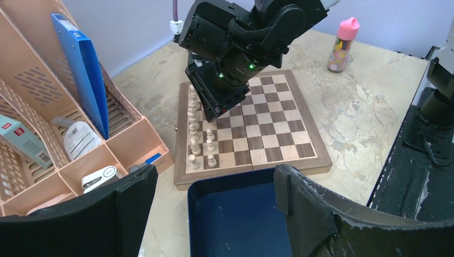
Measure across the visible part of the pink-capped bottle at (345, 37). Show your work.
Actual span ≈ 13.2 cm
Edge pixels: (334, 72), (352, 17)
Apparent span = sqrt((352 - 334)^2 + (72 - 17)^2) = 58 px
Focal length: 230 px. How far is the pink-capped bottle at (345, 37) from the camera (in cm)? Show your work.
Distance = focal length * actual span / apparent span = 230 * 13.2 / 58 = 52.3 cm
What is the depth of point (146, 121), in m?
0.430
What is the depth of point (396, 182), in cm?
40.0
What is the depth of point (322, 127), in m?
0.495
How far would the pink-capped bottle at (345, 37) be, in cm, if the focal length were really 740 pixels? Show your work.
Distance = focal length * actual span / apparent span = 740 * 13.2 / 58 = 168.4 cm
